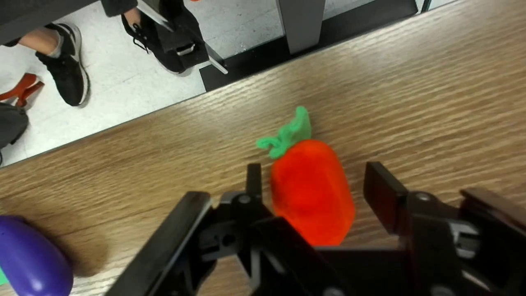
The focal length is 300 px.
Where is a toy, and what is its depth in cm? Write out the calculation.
Pixel: (314, 197)
Opposite edges: (272, 197), (340, 165)
Apparent size = √((340 - 272)² + (197 - 165)²) = 75 px
Physical size ≈ 3.9 cm
Depth = focal length × physical size / apparent size = 300 × 3.9 / 75 = 15.6 cm
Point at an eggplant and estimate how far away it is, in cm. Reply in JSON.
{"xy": [33, 259], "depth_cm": 19.5}
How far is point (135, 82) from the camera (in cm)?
94.1
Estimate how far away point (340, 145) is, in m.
0.194
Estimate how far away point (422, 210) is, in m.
0.115
